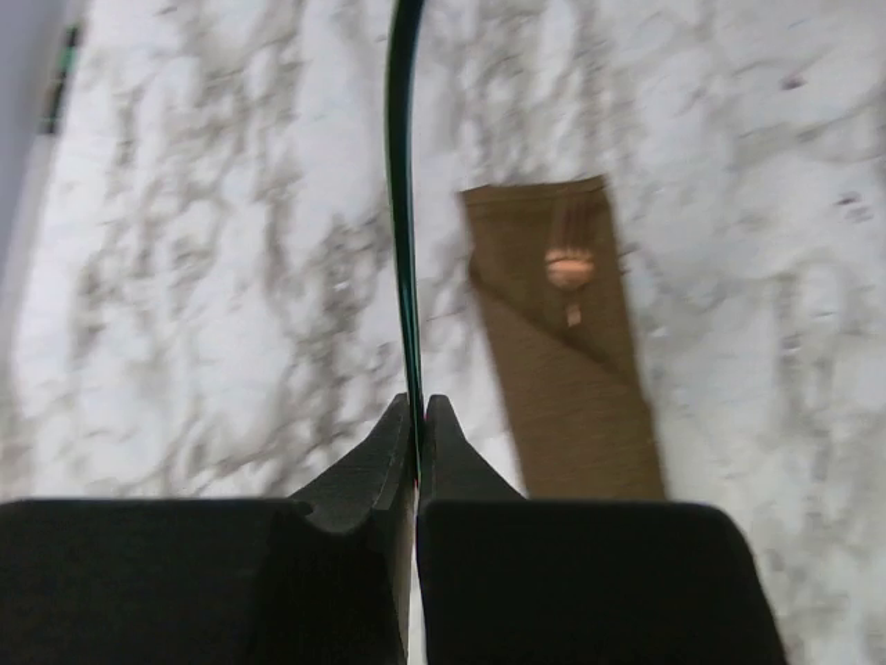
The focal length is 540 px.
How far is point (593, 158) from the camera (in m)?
0.36
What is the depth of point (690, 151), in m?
0.34
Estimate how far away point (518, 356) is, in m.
0.34
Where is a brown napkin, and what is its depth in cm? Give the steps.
Pixel: (579, 419)
Opposite edges: (493, 358), (631, 331)
Size in pixels = √((631 - 493)² + (358 - 331)²) = 141 px
Real size ≈ 8.8 cm
Depth = focal length × real size / size in pixels = 540 × 8.8 / 141 = 33.7 cm
